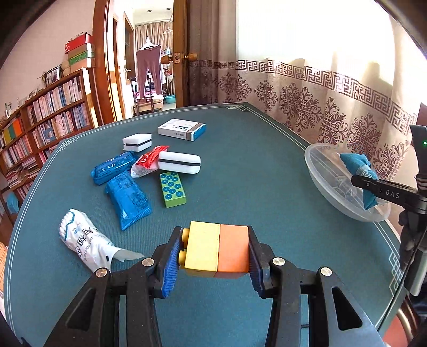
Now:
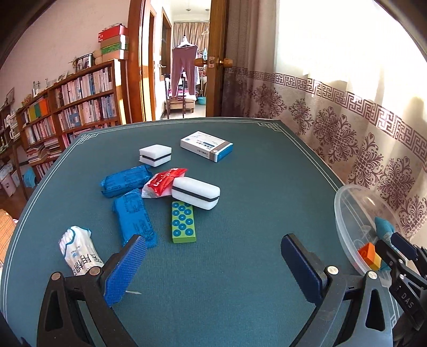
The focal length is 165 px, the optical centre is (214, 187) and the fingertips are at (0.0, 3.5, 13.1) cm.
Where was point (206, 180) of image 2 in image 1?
[187, 152]
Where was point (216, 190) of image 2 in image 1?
[198, 158]
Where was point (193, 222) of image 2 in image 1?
[181, 186]
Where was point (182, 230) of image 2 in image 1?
[173, 193]
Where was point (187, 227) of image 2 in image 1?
[177, 190]
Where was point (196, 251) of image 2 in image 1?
[188, 209]
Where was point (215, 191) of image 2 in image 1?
[197, 158]
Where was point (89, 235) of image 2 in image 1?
[87, 216]
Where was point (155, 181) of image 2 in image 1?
[142, 158]
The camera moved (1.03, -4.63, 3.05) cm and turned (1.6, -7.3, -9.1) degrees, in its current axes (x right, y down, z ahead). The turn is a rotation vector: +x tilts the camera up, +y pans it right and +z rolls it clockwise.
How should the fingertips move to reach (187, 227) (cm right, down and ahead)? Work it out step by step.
Same point in image 1: (177, 190)
Lens distortion: small
Corrected for the turn = (177, 190) rotated by (-1.6, 7.3, 9.1) degrees = (198, 190)
Parallax in y = 190 − 227 = -37 px
Pixels from centre = 190 − 187 = 3 px
Depth = (focal length × move down − pixels from centre × move ahead) ÷ parallax = (165 × (-4.63) − 3 × 3.05) ÷ (-37) = (-763.95 − 9.15) ÷ (-37) = -773.1 ÷ (-37) = 20.9 cm
Right of the camera ≈ -3.6 cm
Down from the camera ≈ 5.2 cm
From the fingertips = (right, down, depth) − fingertips = (-3.6, 5.2, 20.9) − (0.0, 3.5, 13.1) = (-3.6, 1.7, 7.8) cm
Between the fingers? no
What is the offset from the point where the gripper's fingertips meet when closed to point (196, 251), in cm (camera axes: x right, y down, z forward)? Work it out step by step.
Same point in image 1: (188, 209)
Lens distortion: too large to triangulate
Depth by eye ≈ 19.2 cm
Right of the camera ≈ -2.3 cm
Down from the camera ≈ 7.8 cm
From the fingertips = (right, down, depth) − fingertips = (-2.3, 7.8, 19.2) − (0.0, 3.5, 13.1) = (-2.3, 4.3, 6.1) cm
Between the fingers? no
